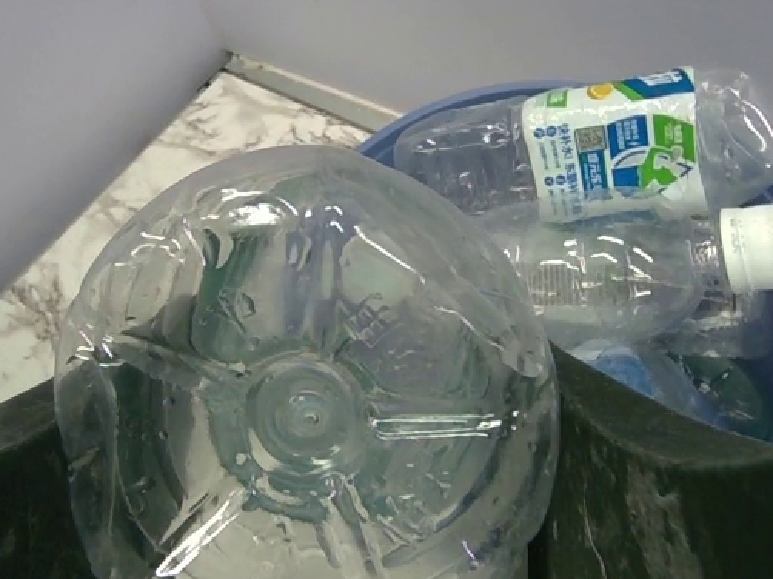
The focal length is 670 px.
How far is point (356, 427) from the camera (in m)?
0.08
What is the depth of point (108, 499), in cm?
8.8
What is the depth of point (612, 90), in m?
0.28
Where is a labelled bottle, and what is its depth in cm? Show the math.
Position in the image: (673, 142)
Edge pixels: (625, 80), (647, 208)
Span in pixels = √((647 - 625)² + (208 - 80)²) = 130 px
Actual span ≈ 5.3 cm
Depth = focal length · actual span / span in pixels = 670 · 5.3 / 130 = 27.3 cm
